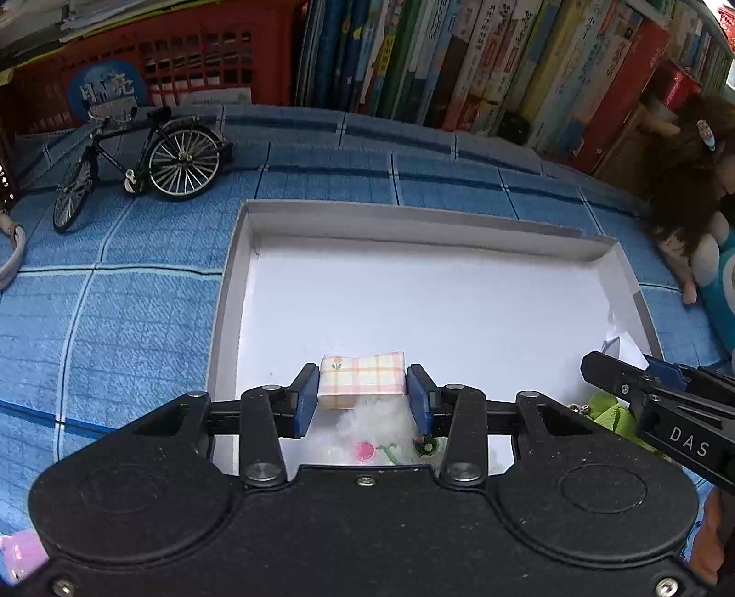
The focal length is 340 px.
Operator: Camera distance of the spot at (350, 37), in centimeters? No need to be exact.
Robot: ~23 cm
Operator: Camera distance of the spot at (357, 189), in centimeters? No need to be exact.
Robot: ~26 cm
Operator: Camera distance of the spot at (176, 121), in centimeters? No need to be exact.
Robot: ~24 cm
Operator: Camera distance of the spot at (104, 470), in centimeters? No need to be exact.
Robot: ~5 cm
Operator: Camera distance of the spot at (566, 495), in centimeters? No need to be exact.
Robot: ~5 cm
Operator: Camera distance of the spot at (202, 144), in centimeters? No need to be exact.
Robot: ~24 cm
